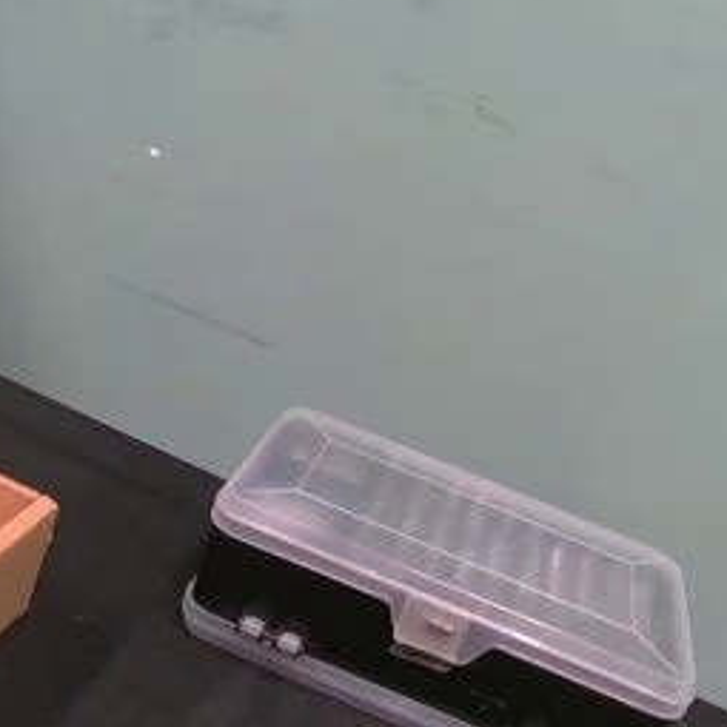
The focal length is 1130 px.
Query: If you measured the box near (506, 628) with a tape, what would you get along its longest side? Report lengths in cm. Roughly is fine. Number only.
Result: 15
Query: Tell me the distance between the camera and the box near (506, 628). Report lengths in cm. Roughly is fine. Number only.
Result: 33
